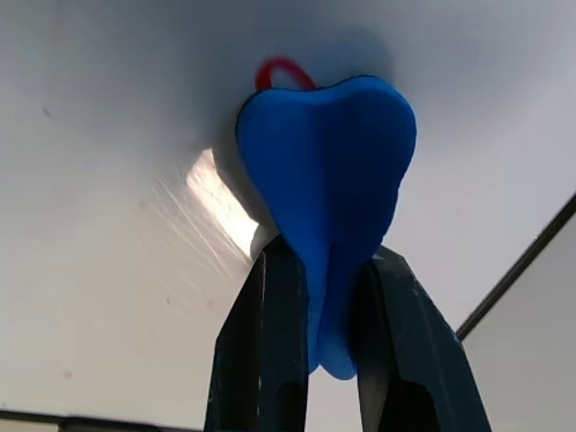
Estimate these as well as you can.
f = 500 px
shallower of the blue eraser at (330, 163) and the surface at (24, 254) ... the blue eraser at (330, 163)
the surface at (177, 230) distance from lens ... 14.1 centimetres
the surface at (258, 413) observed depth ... 7.3 centimetres
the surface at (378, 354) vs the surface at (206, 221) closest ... the surface at (378, 354)
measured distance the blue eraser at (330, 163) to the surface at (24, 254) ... 9.1 centimetres
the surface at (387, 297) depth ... 9.6 centimetres
